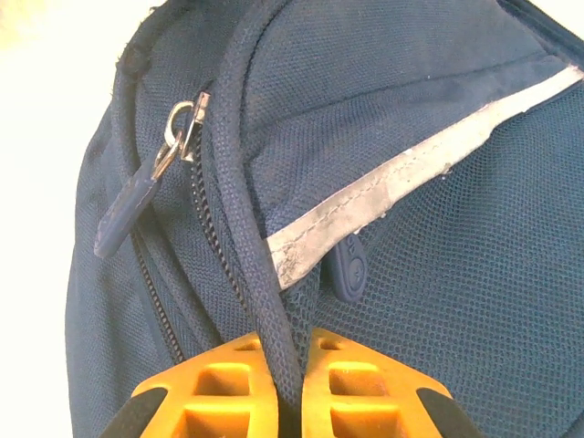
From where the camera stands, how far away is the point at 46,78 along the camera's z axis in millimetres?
245

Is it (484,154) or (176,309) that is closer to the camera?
(176,309)

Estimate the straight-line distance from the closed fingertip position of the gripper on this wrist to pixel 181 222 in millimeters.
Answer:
50

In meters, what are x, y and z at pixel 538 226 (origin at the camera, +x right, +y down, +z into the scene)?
(0.101, 0.004, 0.145)

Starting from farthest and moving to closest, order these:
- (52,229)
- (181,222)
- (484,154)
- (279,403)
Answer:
(52,229)
(484,154)
(181,222)
(279,403)

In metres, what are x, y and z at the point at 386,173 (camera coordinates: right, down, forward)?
(0.027, -0.013, 0.103)

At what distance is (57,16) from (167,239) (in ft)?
0.873

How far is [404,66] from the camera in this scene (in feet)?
0.419

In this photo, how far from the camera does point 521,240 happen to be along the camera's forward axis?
0.463 ft

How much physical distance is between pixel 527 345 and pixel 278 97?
4.63 inches

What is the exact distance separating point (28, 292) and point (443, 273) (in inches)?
8.04

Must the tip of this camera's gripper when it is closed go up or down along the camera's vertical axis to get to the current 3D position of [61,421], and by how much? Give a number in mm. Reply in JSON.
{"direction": "down", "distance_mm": 61}

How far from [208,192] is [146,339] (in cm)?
6.5

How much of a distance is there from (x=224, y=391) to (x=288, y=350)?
0.056ft

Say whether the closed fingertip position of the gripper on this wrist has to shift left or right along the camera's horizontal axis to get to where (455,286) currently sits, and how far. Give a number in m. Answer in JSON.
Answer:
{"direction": "right", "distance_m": 0.055}

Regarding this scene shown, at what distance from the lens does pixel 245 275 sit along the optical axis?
7.4 centimetres

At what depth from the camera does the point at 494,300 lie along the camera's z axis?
0.124 meters

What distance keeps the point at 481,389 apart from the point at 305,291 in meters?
0.075

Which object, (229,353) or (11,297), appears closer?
(229,353)

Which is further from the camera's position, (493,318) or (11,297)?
(11,297)

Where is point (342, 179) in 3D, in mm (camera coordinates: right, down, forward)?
(13, -10, 93)

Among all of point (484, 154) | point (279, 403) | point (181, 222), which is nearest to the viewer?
point (279, 403)

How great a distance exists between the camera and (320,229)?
8.6 cm

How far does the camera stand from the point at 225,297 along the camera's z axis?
0.326 feet

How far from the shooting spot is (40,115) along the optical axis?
0.233 metres

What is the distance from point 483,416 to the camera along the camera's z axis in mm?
109

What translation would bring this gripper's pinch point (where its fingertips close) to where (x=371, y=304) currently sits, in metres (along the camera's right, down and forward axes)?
(0.023, -0.009, 0.017)
